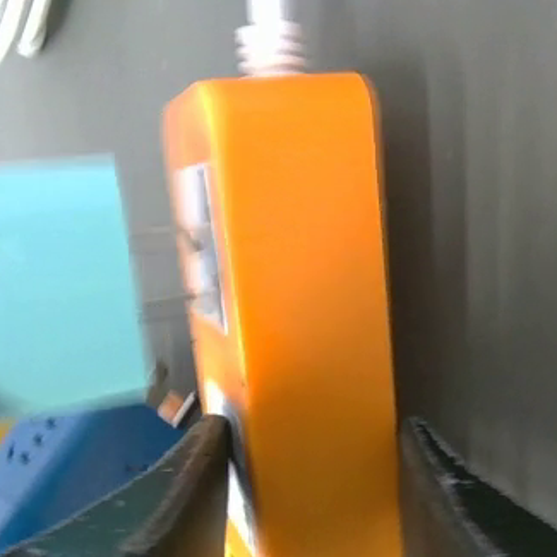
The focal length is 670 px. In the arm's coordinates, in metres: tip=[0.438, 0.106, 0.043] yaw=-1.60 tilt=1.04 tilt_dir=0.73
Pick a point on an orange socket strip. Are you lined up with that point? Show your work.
Orange socket strip: at (271, 155)
Where the gripper would land if it went straight down: (396, 409)
Error right in the image ≈ 0.009 m, ignoring height (the point only appears left of the landing spot because of the viewpoint)
Error up in the image ≈ 0.057 m
Image right, in the arm's axes = (cos(yaw), sin(yaw)) = (cos(-1.60), sin(-1.60)) = (-0.029, -1.000)
Image up, in the arm's axes = (-sin(yaw), cos(yaw)) = (1.000, -0.029)
Move = error right × image right + error up × image up = 0.009 × (-0.029, -1.000) + 0.057 × (1.000, -0.029) = (0.057, -0.011) m
Target = tip + move = (0.438, 0.106) + (0.057, -0.011) = (0.495, 0.095) m
Length of the move = √(0.057² + (-0.011)²) = 0.058 m
Lined up (within 0.02 m)? 0.058 ≥ 0.02, so no
